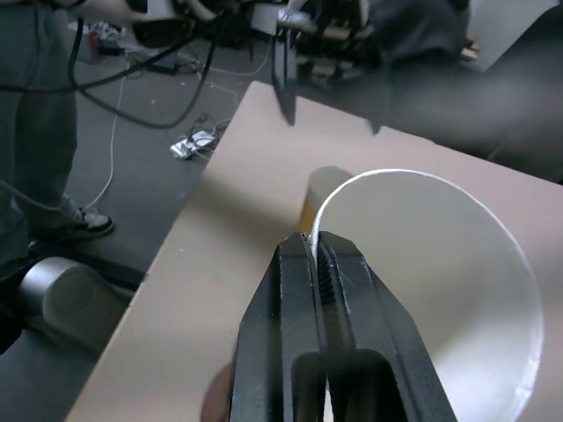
Not the pixel distance, the real one: how far is the spot at pixel (507, 323) from the spot at pixel (344, 32)? Round it. -> about 8 in
The spot at pixel (58, 219) — depth? Round it. -> about 40 in
Checking: how far is the spot at pixel (229, 181) from my camera right now? Round it. -> about 19 in
The spot at pixel (189, 270) and the spot at pixel (344, 32): which of them is farther from the lens? -> the spot at pixel (189, 270)
Estimate the distance from the camera to the spot at pixel (507, 323). Round it. -> about 4 in
